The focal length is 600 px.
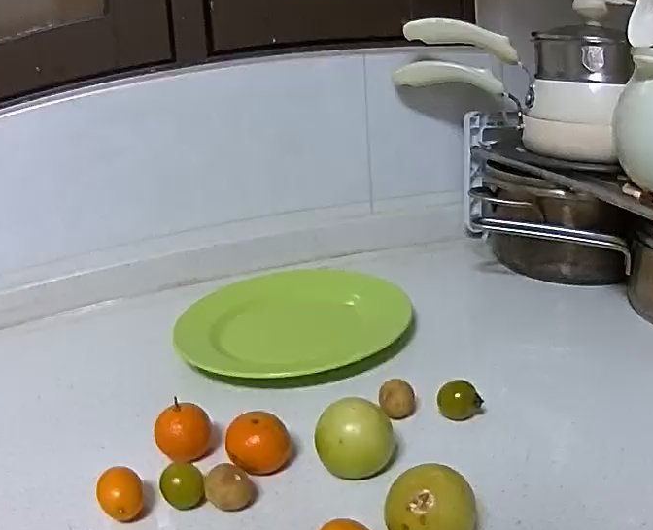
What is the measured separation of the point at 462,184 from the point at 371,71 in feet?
0.637

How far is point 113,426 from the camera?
1.421 feet

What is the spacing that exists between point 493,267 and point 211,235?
0.331m

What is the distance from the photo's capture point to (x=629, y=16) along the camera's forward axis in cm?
55.1

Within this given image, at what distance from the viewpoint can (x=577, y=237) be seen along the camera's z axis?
1.818 ft

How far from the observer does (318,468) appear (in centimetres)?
36.6

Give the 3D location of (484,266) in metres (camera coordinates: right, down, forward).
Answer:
(0.181, -0.001, 0.676)

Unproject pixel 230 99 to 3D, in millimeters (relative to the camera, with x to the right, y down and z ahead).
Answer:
(-110, -192, 664)

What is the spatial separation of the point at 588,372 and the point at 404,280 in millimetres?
253

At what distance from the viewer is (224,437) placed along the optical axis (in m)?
0.371

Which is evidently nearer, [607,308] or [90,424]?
[90,424]

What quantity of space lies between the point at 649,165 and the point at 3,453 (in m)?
0.570

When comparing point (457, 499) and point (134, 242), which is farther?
point (134, 242)

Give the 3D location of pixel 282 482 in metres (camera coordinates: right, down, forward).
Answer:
(-0.029, 0.135, 0.356)

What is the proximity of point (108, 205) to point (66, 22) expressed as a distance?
242 mm

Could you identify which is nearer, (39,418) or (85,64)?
(39,418)

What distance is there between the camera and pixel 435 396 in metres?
0.432

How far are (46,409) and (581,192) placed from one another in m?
0.540

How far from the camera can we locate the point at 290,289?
2.045 ft

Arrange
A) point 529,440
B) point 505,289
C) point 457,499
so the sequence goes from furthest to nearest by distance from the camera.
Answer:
point 505,289 → point 529,440 → point 457,499

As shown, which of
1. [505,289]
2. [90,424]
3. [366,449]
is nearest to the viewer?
[366,449]

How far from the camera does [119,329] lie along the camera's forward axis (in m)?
0.602

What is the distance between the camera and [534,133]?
0.608m
